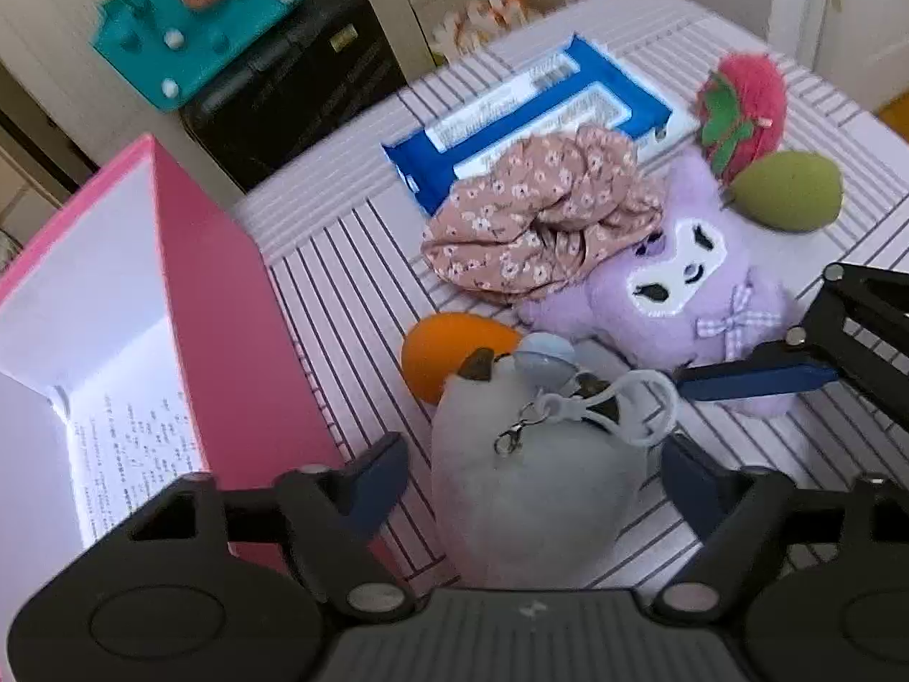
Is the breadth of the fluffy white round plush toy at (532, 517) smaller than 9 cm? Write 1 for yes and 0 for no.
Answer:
1
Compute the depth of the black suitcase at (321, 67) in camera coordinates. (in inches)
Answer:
29.8 in
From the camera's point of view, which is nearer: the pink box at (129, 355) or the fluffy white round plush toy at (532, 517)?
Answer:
the fluffy white round plush toy
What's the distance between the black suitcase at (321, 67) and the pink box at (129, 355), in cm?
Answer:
64.3 cm
